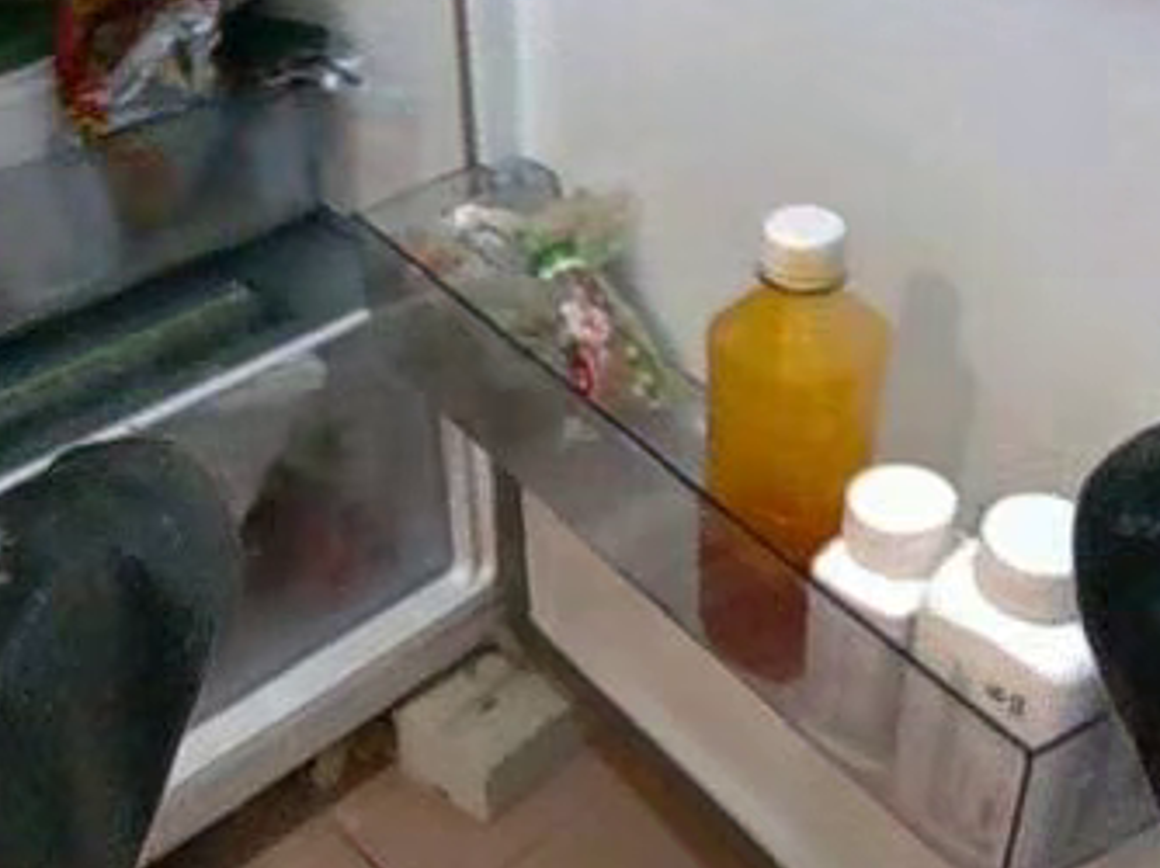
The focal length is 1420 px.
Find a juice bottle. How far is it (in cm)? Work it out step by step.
Location: (797, 355)
Opposite edges: (709, 439), (869, 445)
Apparent size = √((869 − 709)² + (445 − 439)²) = 160 px
True size ≈ 5.6 cm
Distance = focal length × true size ÷ apparent size = 1420 × 5.6 ÷ 160 = 49.7 cm
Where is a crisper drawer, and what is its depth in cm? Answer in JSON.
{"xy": [324, 453], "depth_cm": 87.5}
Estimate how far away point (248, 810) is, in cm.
98.8
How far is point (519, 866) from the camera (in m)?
0.949
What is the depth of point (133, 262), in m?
0.852
